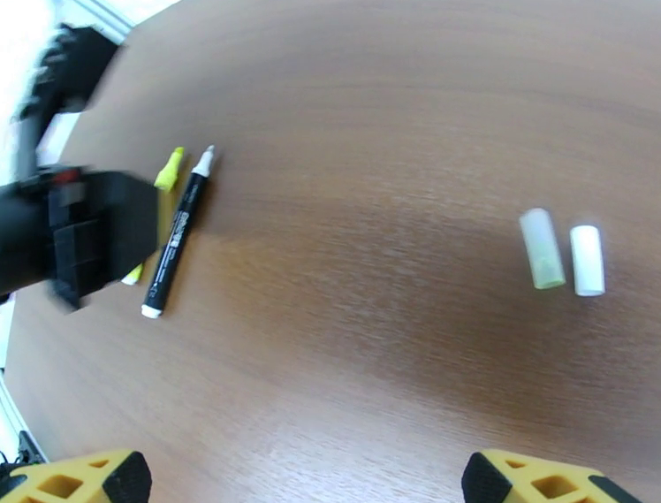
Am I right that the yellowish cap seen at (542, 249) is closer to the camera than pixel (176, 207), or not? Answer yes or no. yes
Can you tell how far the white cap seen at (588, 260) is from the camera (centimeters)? 14.2 cm
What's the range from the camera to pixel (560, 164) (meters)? 0.170 m
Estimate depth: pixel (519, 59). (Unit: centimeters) 19.7 cm
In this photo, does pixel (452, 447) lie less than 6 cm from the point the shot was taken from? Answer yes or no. no
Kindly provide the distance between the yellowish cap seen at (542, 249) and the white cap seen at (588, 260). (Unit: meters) 0.025 m
